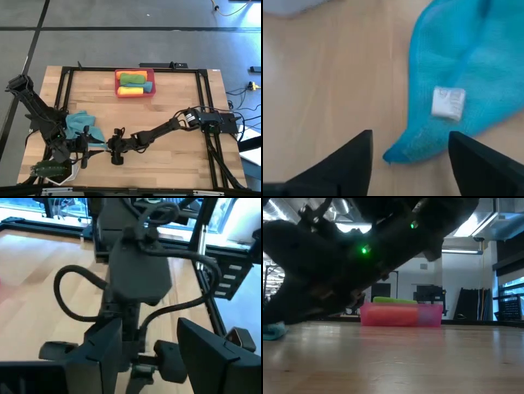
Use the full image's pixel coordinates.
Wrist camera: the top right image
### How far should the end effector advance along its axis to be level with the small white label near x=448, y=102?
0.014 m

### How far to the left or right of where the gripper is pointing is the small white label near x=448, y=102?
right: 0.021 m

